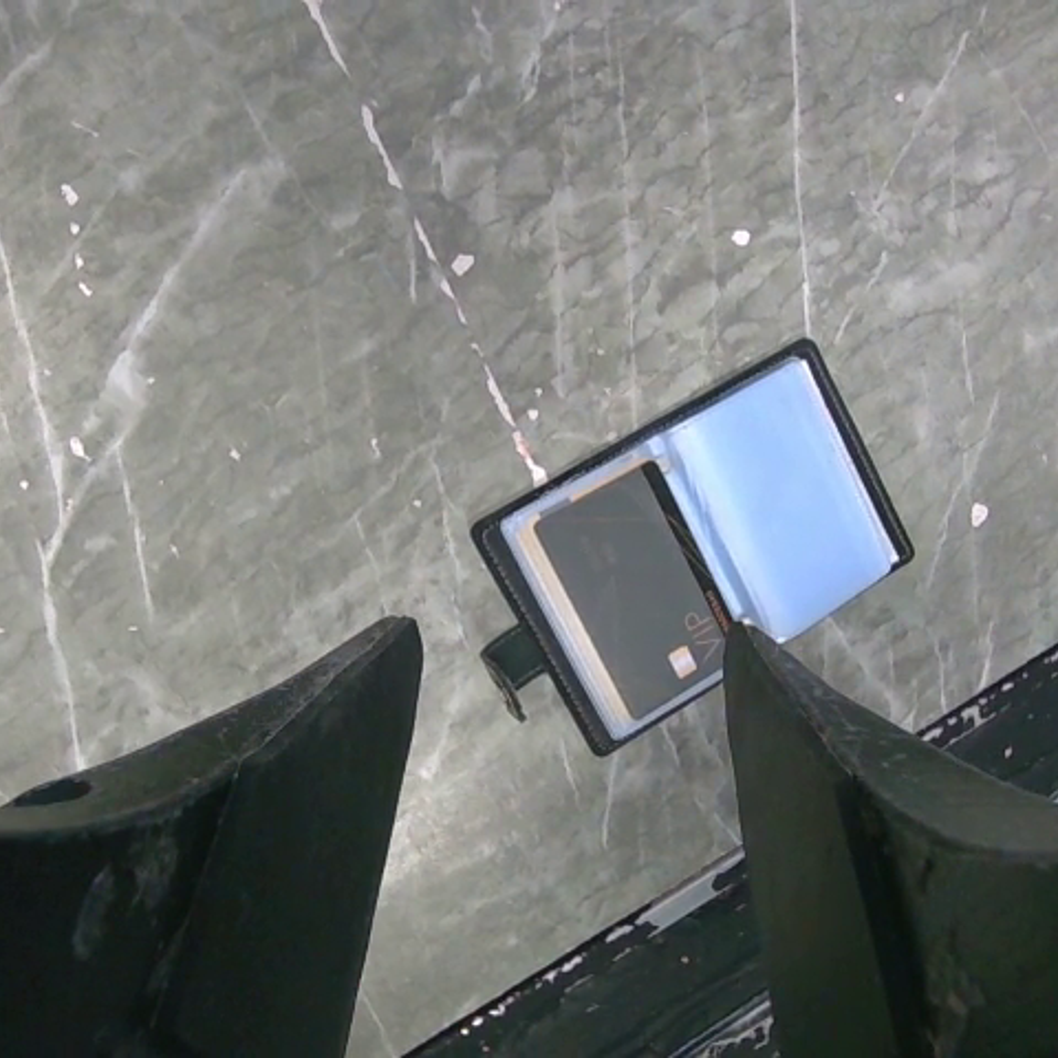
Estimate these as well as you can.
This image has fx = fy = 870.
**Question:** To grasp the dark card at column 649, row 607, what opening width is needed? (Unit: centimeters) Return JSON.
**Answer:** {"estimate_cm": 5.1}

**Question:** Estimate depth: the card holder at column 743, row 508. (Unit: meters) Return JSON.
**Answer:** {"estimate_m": 0.339}

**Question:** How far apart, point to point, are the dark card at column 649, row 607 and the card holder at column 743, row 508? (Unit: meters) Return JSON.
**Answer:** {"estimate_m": 0.054}

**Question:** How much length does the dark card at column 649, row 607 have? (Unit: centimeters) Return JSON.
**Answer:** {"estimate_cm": 8.5}

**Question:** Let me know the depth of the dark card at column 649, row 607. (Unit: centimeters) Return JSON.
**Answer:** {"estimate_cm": 33.0}

